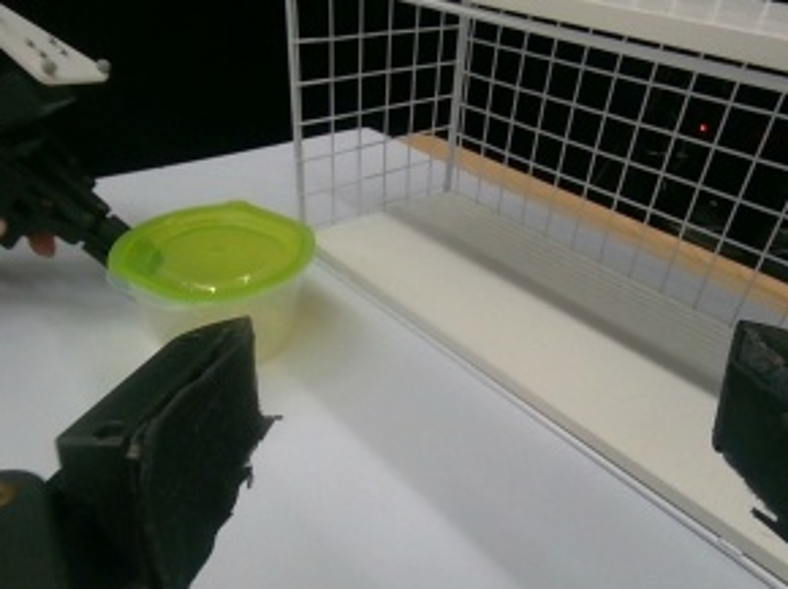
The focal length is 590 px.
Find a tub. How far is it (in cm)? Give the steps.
Position in the image: (216, 256)
Opposite edges: (119, 242), (297, 299)
Size in pixels = sqrt((297 - 119)**2 + (299 - 242)**2) = 187 px
Physical size ~ 10.4 cm
Depth = focal length * physical size / size in pixels = 590 * 10.4 / 187 = 32.8 cm
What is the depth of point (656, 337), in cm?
36.7
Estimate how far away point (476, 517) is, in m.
0.27
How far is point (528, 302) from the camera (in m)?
0.39
